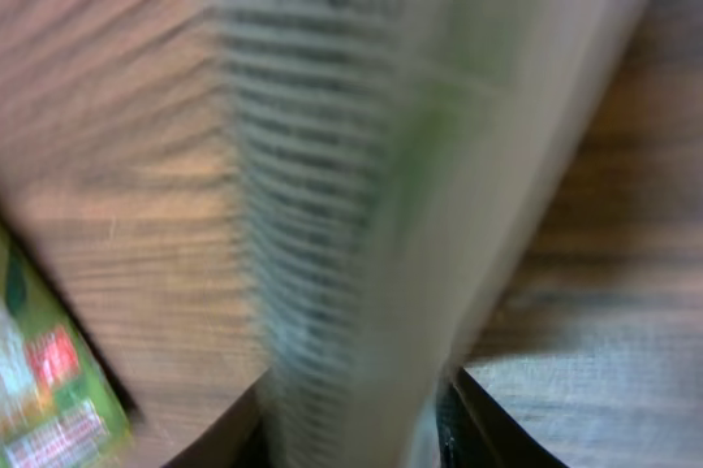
To aim at the green packet, where should the TCP go, across and up or down, in millimeters? Roughly is fine. Number only. Positive means right and down.
-105, 37

How far in front of the tool tip does the green packet sit along the tool axis, ignoring sideways offset, in millimeters? Roughly is fine. Number only.
25

